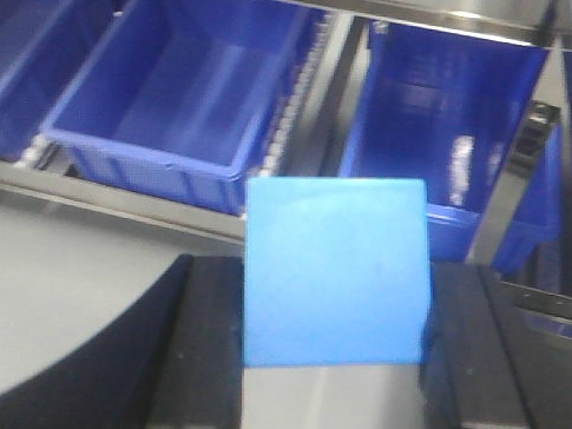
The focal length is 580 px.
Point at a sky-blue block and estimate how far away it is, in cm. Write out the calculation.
Pixel: (337, 281)
Edges: (245, 272), (428, 272)
Size in pixels = 428 - 245 = 183 px
True size: about 3.6 cm
Distance = focal length * true size / size in pixels = 580 * 3.6 / 183 = 11.4 cm
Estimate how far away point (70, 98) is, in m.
0.993
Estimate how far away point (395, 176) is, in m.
1.130
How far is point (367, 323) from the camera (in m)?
0.113
